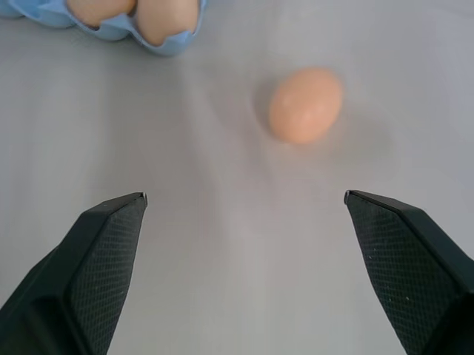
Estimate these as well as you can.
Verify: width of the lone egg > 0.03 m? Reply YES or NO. YES
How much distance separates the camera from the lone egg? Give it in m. 0.183
